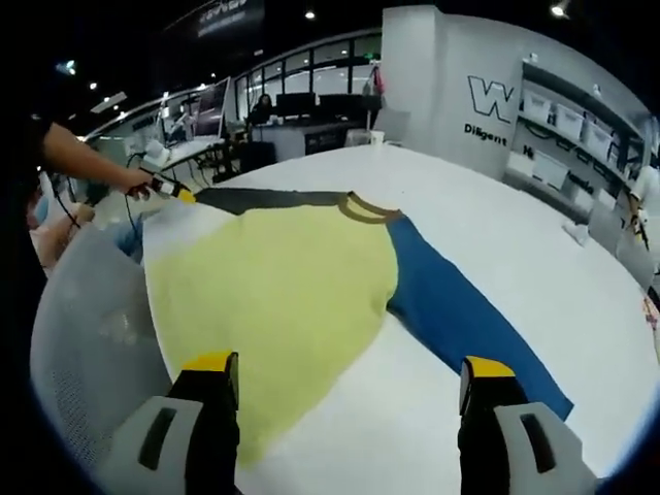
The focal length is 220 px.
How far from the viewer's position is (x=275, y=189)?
53.4 centimetres

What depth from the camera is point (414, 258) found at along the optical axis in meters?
0.322

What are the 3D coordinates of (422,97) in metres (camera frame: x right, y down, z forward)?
(0.894, -1.807, 1.844)

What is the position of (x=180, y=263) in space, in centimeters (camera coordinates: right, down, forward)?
(-28.0, 0.9, 30.3)

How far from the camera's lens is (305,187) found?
53.9 cm

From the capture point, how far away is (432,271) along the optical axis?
0.988 feet

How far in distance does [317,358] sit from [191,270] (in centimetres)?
24.9

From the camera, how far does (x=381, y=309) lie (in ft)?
0.818

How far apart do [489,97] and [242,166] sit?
10.831 ft

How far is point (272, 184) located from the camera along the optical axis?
566mm

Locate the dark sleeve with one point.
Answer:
[268,198]

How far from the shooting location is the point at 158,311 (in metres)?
0.226

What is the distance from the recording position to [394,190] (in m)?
0.540

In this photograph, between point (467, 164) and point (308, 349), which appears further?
point (467, 164)

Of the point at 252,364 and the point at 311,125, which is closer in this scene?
the point at 252,364

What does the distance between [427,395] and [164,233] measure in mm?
570

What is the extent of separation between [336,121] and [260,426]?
109.94 inches

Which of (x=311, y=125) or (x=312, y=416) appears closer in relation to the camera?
(x=312, y=416)
